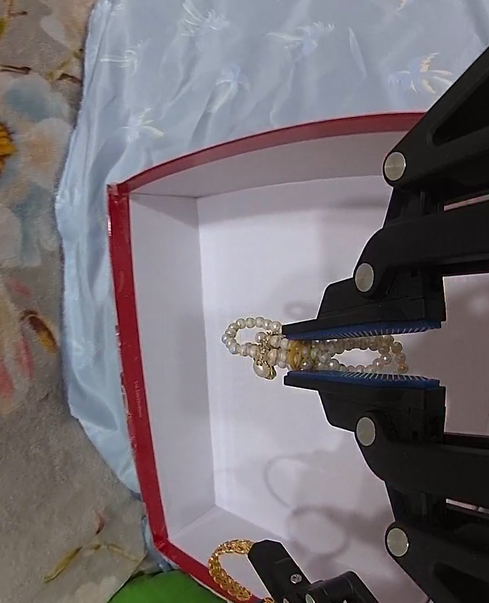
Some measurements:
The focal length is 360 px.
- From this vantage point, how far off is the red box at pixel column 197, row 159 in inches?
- 7.6 in
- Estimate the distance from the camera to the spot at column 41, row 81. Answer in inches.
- 11.6 in
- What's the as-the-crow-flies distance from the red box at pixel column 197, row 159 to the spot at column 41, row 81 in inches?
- 10.8 in
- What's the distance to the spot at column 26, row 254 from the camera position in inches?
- 12.1 in
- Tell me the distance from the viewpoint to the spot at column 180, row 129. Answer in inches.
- 11.5 in
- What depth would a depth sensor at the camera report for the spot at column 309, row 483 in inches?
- 10.8 in
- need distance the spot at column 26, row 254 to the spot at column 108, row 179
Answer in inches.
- 4.3 in
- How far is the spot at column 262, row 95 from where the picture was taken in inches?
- 10.0 in
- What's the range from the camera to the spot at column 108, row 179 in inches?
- 12.3 in
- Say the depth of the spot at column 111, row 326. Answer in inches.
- 13.2 in
